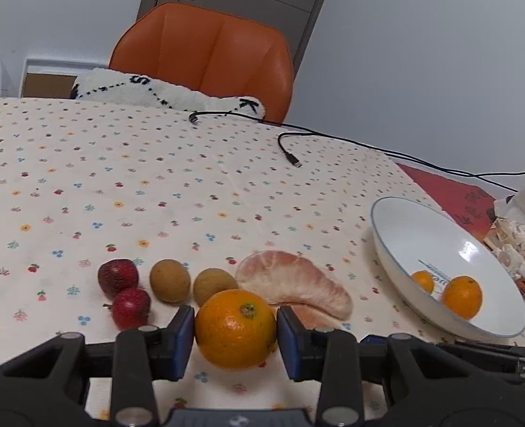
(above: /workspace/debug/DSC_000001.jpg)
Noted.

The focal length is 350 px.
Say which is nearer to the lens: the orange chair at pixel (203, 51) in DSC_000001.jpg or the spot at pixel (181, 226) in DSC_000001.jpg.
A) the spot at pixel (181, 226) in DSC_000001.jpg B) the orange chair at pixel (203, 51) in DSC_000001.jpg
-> A
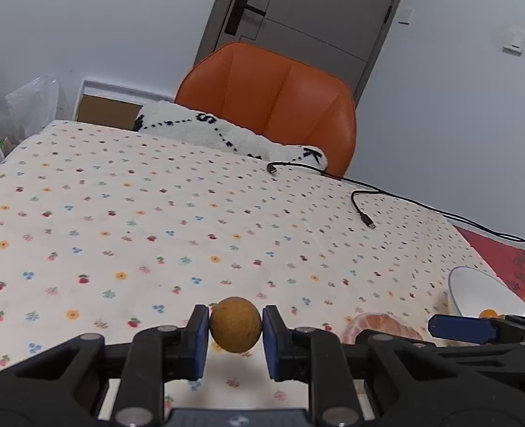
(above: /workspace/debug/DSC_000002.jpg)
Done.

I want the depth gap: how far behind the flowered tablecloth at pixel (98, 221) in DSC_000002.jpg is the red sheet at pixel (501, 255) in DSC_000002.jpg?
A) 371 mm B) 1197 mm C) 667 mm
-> A
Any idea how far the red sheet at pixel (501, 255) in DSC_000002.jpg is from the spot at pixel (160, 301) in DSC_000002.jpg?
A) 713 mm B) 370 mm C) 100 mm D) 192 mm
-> A
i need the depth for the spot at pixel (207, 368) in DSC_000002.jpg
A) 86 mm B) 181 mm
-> B
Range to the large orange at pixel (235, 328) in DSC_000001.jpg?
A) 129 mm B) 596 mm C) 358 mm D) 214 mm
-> A
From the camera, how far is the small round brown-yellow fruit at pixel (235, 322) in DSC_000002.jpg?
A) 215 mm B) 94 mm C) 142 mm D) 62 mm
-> C
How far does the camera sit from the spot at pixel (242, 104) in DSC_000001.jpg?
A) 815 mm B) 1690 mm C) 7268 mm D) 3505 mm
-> A
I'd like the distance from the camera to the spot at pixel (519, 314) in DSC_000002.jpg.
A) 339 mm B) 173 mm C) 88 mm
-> A
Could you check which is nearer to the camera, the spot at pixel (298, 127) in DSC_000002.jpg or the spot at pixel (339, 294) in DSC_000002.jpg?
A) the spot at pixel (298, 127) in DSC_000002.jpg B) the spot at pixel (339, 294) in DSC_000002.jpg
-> B
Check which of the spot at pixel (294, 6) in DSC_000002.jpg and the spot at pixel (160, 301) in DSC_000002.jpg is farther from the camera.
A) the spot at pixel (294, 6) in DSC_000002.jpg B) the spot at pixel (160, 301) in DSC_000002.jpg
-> A
